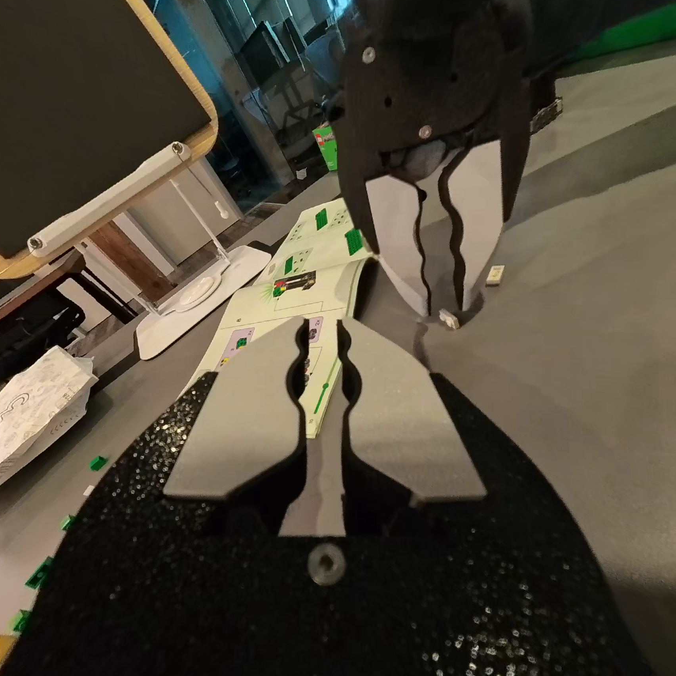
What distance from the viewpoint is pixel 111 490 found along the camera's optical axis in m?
0.061

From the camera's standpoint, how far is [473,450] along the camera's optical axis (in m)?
0.074

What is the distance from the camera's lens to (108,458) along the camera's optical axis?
288mm

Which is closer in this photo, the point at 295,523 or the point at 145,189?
the point at 295,523

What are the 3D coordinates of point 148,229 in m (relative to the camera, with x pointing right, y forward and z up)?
(-2.015, 3.293, 1.142)

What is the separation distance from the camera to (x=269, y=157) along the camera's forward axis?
137.98 inches

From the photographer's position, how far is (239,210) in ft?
11.990

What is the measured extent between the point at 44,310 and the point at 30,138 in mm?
1405

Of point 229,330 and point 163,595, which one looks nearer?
point 163,595

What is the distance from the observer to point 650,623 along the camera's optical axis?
0.100 meters

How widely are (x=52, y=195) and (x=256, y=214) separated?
3484 mm

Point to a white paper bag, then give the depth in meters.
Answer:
[17, 414], 0.337 meters

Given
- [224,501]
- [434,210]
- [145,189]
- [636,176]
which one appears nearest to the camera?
[224,501]

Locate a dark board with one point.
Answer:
[67, 86]

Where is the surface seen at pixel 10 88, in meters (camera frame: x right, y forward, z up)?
(-0.344, 0.321, 0.261)

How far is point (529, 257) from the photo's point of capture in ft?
0.762

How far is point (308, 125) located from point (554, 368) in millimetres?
3415

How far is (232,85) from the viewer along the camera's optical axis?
3241 mm

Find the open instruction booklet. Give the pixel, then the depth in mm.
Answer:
[301,291], 314 mm

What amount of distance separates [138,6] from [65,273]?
144.7cm
